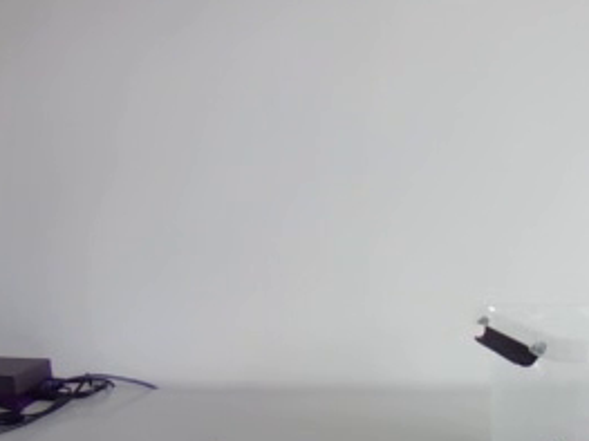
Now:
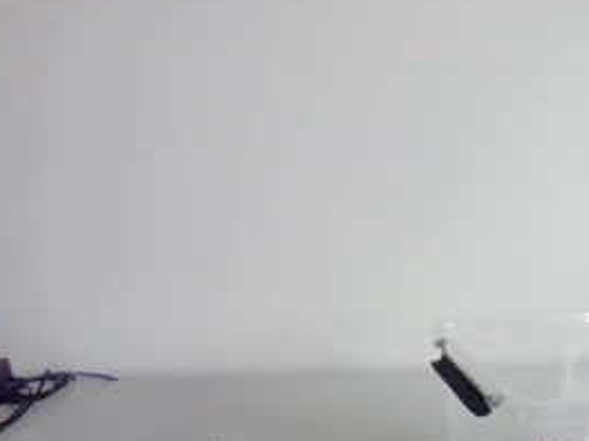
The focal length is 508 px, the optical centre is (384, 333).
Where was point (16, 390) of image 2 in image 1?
[55, 389]
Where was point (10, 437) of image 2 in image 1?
[39, 430]
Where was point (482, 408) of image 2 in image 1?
[528, 358]
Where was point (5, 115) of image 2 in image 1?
[64, 125]
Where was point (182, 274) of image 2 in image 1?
[227, 283]
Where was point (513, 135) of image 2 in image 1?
[545, 158]
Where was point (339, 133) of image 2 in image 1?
[382, 153]
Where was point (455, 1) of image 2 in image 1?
[487, 33]
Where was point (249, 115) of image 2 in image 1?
[298, 134]
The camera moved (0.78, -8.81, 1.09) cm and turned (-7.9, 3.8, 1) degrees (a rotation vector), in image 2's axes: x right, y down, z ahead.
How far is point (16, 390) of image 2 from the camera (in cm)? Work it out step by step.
In image 1: (55, 389)
Lens distortion: too large to triangulate
Depth by eye: about 67.2 cm
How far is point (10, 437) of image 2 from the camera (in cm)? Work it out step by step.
In image 1: (39, 430)
Lens distortion: too large to triangulate
Depth by eye: about 56.3 cm
